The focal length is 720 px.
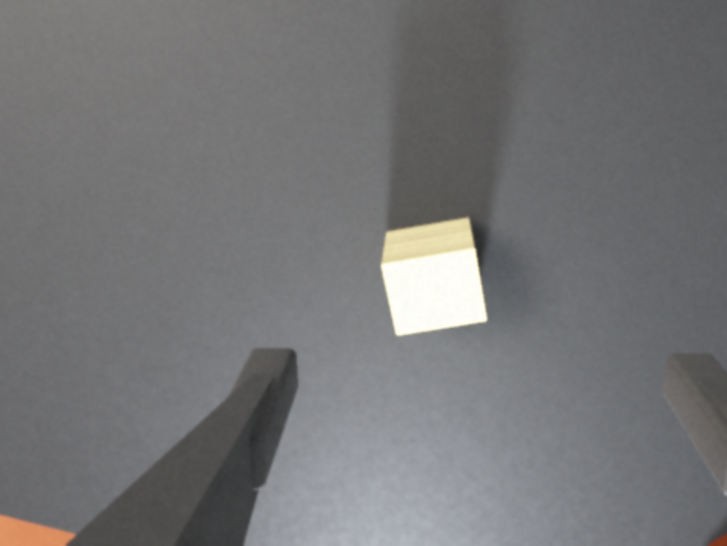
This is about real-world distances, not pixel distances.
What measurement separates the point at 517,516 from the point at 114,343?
0.238m

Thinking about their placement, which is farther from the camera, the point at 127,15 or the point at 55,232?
the point at 55,232

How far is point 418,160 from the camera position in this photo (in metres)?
0.332

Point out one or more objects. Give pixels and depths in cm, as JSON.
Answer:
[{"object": "block", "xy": [432, 276], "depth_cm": 30.6}]

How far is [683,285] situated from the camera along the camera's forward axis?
34.4cm

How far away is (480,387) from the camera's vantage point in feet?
1.226

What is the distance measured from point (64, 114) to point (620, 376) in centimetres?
29.7

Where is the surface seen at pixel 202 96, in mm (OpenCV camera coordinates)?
(-72, -79, 329)

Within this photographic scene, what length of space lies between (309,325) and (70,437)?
151mm

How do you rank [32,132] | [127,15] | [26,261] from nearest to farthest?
[127,15], [32,132], [26,261]

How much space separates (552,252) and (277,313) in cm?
13.9

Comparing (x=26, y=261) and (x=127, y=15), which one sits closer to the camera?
(x=127, y=15)

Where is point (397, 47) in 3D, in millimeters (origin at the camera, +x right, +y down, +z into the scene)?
(15, -98, 314)

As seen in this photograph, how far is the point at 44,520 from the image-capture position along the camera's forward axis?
1.403ft

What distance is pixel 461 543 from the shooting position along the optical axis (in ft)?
1.353

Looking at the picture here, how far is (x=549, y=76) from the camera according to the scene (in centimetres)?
31.3

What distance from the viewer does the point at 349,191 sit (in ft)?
1.116

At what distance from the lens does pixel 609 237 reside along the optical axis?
0.338 m
